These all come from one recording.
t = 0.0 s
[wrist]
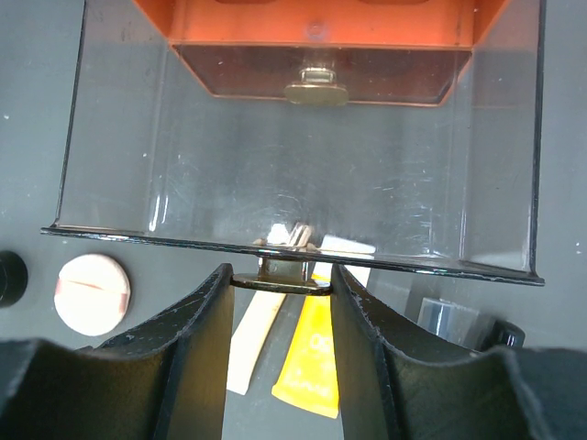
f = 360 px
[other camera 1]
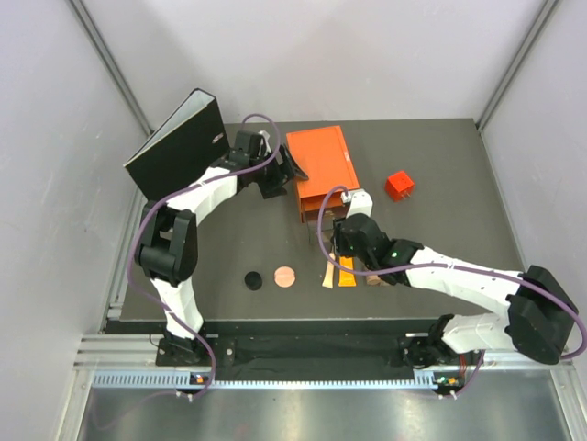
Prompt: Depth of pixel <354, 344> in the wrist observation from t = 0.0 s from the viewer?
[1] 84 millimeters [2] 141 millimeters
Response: [1] 84 millimeters

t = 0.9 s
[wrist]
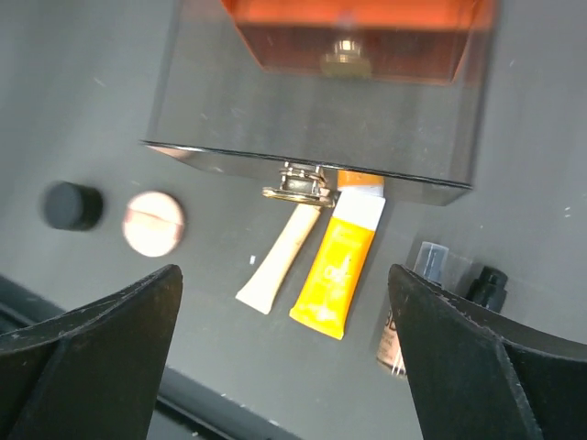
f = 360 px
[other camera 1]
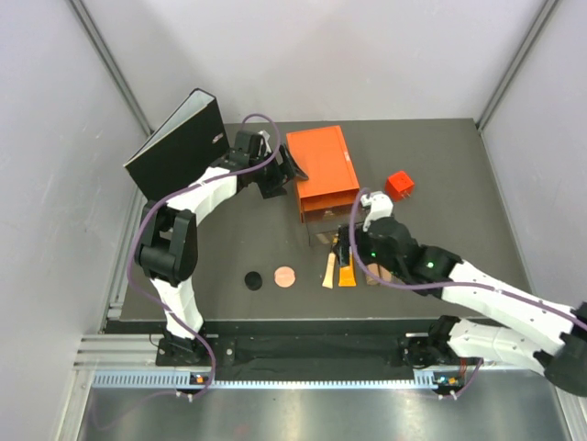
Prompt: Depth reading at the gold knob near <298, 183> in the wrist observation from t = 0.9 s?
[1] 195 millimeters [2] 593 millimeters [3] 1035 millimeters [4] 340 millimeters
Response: [1] 195 millimeters

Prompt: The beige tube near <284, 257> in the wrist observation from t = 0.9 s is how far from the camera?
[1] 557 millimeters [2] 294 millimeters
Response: [2] 294 millimeters

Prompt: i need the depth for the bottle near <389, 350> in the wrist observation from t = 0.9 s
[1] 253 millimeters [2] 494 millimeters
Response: [1] 253 millimeters

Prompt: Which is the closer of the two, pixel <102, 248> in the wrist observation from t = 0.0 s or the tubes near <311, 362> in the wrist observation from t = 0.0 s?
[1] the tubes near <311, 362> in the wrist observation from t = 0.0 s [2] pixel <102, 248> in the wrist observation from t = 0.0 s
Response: [1] the tubes near <311, 362> in the wrist observation from t = 0.0 s

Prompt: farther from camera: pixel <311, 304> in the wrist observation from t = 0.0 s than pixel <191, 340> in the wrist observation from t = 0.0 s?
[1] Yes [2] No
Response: [1] Yes

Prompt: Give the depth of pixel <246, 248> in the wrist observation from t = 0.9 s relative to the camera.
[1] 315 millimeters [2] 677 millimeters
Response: [1] 315 millimeters

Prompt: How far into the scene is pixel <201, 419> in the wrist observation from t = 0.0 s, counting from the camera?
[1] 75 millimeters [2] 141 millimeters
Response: [1] 75 millimeters

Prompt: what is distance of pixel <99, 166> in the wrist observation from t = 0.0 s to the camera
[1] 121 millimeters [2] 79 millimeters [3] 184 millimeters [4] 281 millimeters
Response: [4] 281 millimeters

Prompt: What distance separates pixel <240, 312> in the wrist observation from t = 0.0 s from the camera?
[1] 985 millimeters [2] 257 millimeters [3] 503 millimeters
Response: [2] 257 millimeters

